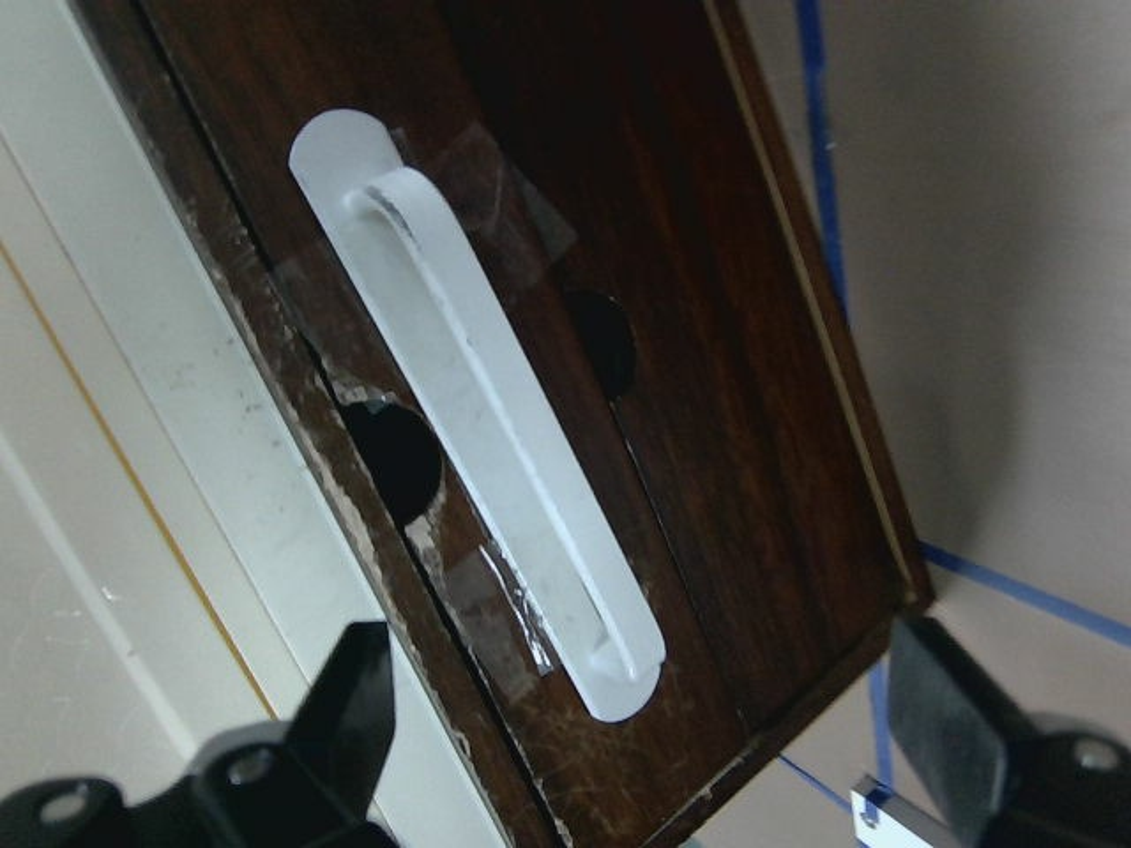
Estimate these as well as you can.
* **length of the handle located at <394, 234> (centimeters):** 20
